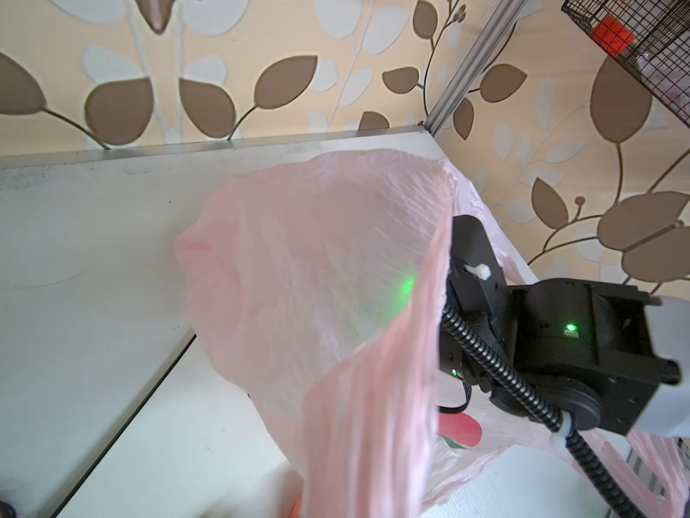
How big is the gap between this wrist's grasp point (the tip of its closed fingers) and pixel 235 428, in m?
0.246

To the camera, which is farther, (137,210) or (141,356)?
(137,210)

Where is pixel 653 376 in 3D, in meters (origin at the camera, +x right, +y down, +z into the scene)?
(0.150, 0.053, 0.132)

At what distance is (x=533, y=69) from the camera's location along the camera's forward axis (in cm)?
55.7

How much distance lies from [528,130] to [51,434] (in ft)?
2.692

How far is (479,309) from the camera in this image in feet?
0.527

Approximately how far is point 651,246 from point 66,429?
82.9 centimetres

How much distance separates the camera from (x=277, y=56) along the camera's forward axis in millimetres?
418

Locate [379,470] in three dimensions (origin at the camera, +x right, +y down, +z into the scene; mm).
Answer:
(9, 49, 70)

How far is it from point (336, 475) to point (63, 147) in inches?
19.79

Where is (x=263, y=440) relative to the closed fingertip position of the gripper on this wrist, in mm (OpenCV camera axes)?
(-84, 118, 196)

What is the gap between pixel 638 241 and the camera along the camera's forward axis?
0.497 metres

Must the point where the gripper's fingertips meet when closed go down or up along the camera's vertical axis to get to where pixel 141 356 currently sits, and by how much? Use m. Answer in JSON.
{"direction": "down", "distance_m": 0.039}

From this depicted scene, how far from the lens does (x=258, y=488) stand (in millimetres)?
271

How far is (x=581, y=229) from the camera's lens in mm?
563

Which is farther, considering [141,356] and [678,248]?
[678,248]

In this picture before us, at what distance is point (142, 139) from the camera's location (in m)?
0.417

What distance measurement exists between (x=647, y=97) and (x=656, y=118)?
0.035m

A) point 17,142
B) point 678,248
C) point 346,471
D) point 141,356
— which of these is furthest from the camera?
point 678,248

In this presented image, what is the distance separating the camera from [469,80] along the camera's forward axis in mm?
646

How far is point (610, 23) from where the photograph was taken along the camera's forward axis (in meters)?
0.371

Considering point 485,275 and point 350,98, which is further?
point 350,98

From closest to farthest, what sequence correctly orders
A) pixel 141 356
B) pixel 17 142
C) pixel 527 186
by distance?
pixel 141 356, pixel 17 142, pixel 527 186

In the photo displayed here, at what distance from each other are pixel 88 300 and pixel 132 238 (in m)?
0.075

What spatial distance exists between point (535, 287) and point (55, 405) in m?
0.392

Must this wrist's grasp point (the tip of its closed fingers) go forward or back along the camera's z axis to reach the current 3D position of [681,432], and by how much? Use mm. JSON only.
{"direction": "forward", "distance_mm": 44}

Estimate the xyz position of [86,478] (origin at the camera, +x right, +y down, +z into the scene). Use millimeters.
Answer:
(-203, 162, 236)
